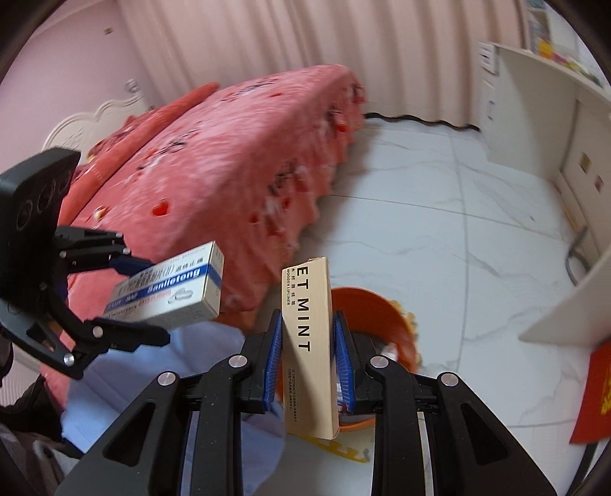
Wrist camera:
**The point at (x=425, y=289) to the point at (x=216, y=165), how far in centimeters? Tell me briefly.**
Somewhere around 69.3 centimeters.

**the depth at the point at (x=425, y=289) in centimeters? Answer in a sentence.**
Its depth is about 68.8 centimeters.

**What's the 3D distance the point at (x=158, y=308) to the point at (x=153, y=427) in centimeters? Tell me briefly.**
10.1 centimeters

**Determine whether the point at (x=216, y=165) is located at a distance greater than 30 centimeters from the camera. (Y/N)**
Y

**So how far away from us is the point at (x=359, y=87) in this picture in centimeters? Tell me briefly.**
Maybe 104.5 centimeters.

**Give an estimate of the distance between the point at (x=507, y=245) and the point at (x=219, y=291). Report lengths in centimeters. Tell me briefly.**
Somewhere around 100.6 centimeters.

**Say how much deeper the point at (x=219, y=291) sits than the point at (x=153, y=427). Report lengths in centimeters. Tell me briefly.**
About 10.1 centimeters.

